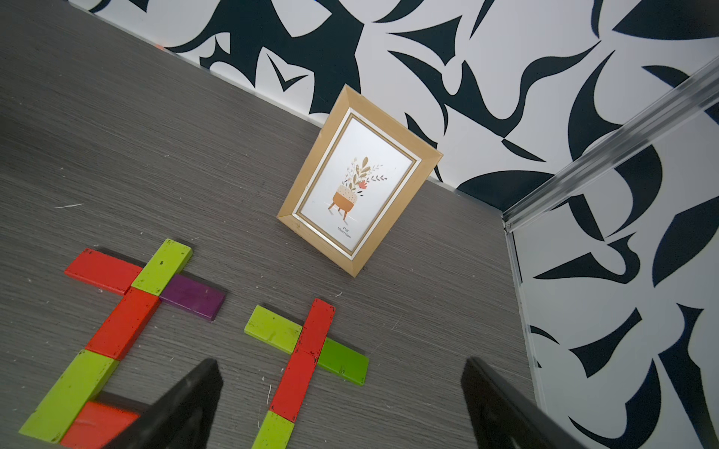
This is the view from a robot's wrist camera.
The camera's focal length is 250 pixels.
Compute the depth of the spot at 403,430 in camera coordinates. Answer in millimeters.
292
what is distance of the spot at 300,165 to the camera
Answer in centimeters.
45.3
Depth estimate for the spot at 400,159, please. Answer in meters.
0.309
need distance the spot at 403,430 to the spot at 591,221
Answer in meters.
0.456
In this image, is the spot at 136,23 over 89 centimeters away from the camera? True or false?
false
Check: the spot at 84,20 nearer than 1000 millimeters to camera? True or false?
true
